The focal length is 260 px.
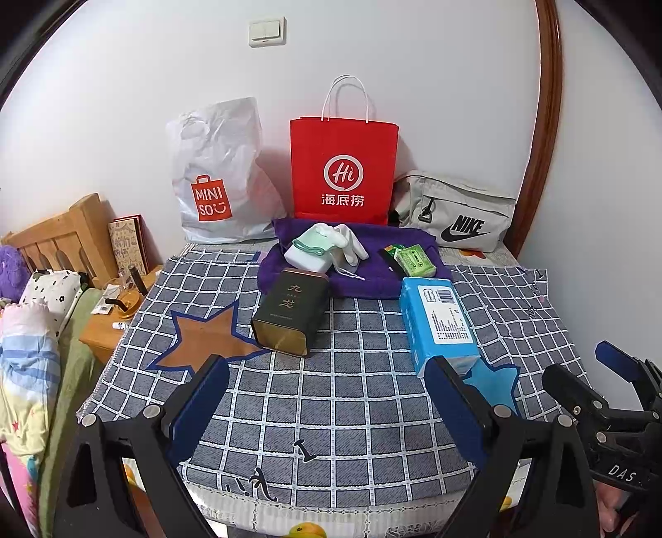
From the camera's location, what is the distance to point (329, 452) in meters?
0.253

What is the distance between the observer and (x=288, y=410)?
0.950 ft

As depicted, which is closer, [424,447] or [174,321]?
[424,447]

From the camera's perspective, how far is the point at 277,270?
443 mm

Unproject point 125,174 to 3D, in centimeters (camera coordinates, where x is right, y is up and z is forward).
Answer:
(-65.5, 36.8, 57.3)

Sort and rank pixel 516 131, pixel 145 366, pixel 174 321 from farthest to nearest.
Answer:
1. pixel 516 131
2. pixel 174 321
3. pixel 145 366

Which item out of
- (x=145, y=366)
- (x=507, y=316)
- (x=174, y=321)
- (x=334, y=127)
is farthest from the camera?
(x=334, y=127)

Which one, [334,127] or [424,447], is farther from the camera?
[334,127]

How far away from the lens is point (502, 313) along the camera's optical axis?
0.421 metres

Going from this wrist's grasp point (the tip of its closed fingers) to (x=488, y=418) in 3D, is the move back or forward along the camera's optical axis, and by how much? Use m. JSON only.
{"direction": "back", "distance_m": 0.068}

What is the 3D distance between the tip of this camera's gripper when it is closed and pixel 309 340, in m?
0.212

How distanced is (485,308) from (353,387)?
0.301 metres

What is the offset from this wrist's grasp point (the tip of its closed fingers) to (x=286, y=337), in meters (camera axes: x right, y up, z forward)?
(-0.053, -0.031, 0.199)

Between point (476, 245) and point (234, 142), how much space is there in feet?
2.026

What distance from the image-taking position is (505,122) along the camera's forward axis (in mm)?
479

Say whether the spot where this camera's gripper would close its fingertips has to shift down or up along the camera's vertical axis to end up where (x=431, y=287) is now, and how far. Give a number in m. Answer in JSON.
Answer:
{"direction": "up", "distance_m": 0.035}

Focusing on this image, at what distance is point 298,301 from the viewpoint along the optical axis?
351 mm

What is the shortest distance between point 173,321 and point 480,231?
0.712 metres

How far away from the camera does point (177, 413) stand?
0.219ft

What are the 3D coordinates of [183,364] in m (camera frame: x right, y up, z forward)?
(-0.214, -0.115, 0.326)

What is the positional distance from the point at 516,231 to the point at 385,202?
20.66 inches

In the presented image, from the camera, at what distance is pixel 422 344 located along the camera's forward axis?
31.2 centimetres

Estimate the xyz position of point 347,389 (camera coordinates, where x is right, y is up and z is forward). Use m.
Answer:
(0.027, -0.135, 0.318)

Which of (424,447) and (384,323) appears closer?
(424,447)

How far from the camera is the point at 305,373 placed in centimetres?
33.4

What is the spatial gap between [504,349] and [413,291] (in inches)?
7.72

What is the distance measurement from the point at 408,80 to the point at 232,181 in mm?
489
